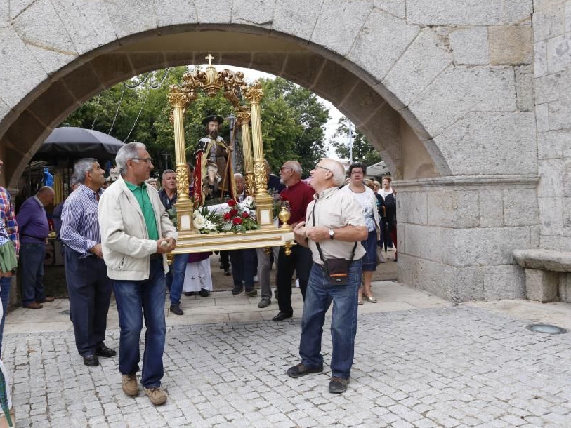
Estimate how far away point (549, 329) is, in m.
4.484
